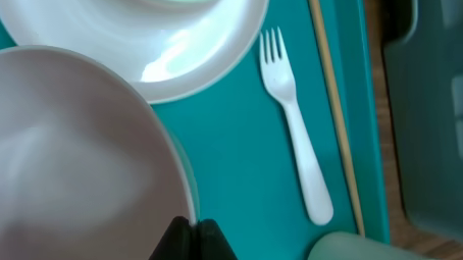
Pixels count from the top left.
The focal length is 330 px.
Measured along the approach axis, the fingertips are short of the fork handle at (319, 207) by 134 mm.
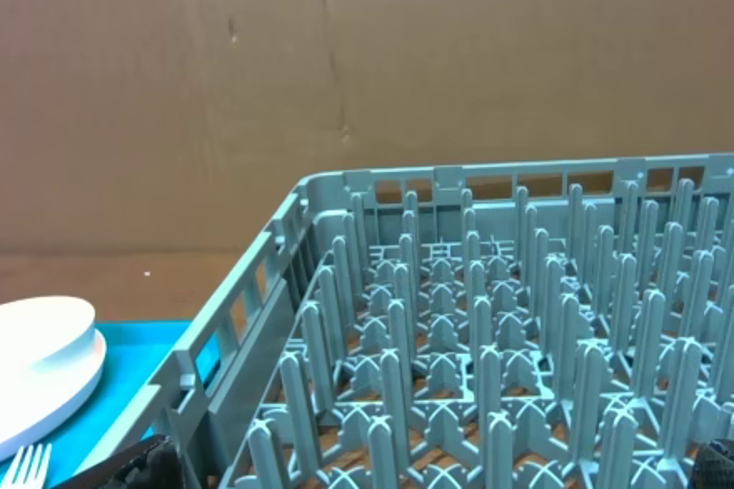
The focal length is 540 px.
Measured along the approach axis, the fingertips are short of the fork by 163 mm.
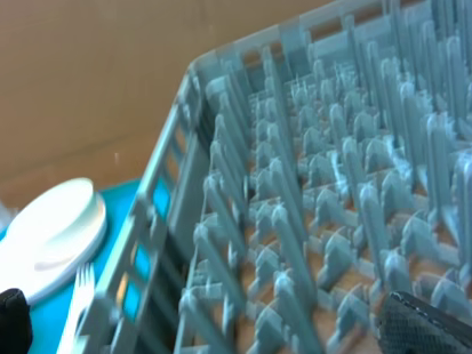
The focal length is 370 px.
Measured along the approach axis, the fingertips are short of the grey dish rack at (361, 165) by 229 mm.
